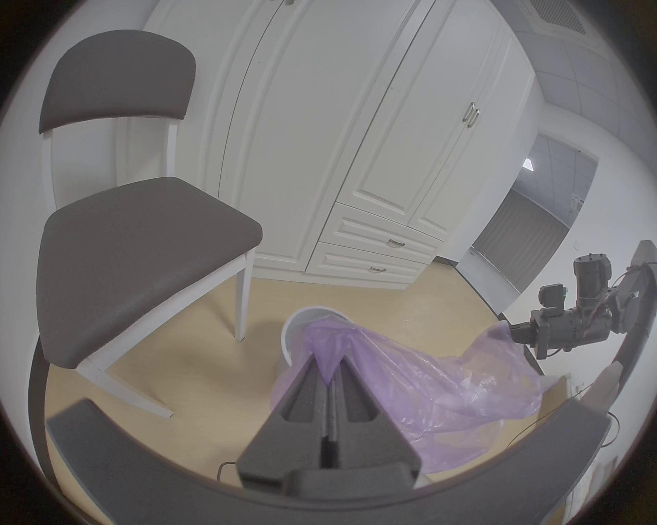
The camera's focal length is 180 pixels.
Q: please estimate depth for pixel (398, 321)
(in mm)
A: About 934 mm
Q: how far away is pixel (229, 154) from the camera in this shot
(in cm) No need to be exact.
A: About 43 cm
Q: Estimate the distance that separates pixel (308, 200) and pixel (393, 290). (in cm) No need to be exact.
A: About 86 cm
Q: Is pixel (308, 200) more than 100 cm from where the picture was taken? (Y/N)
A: N
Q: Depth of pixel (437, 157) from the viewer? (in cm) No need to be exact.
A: About 59 cm
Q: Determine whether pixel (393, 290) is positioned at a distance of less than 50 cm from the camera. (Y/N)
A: N
